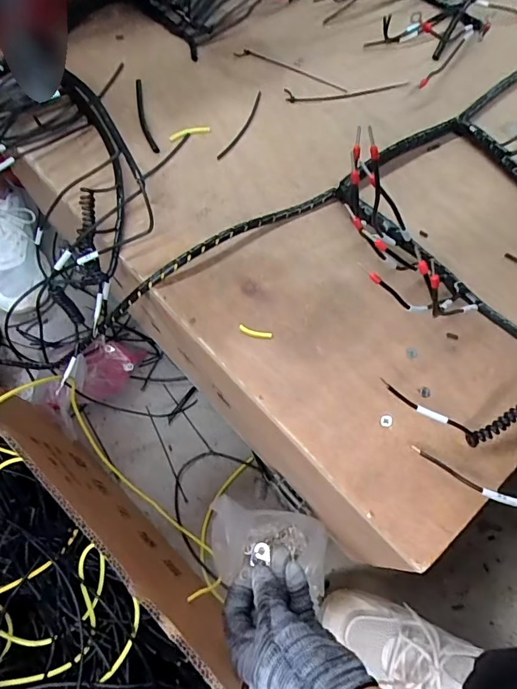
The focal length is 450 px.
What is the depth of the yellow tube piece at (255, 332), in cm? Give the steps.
Endpoints: (238, 328), (272, 338)
Actual span ≈ 2.7 cm
Span in the image = √((272 - 238)² + (338 - 328)²) = 35 px
Depth = focal length × actual span / span in the image = 450 × 2.7 / 35 = 34.7 cm
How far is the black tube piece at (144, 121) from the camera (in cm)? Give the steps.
Endpoints: (136, 79), (156, 154)
Actual span ≈ 7.7 cm
Span in the image = √((156 - 136)² + (154 - 79)²) = 78 px
Depth = focal length × actual span / span in the image = 450 × 7.7 / 78 = 44.4 cm
